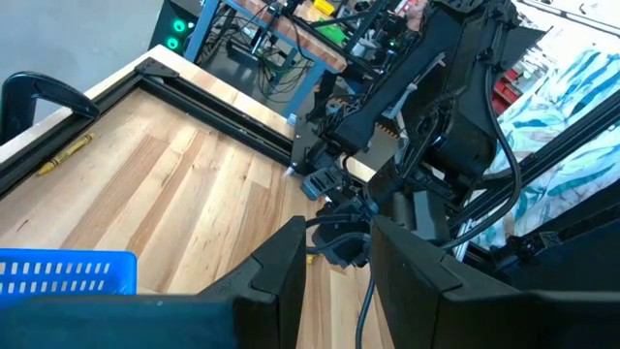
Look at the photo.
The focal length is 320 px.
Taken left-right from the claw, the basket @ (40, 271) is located 241 millimeters left.
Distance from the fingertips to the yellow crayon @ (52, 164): 404 millimeters.
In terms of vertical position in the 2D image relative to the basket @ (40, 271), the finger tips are further up.
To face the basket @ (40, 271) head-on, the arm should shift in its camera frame down.
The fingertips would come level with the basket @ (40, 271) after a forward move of 123 millimeters.
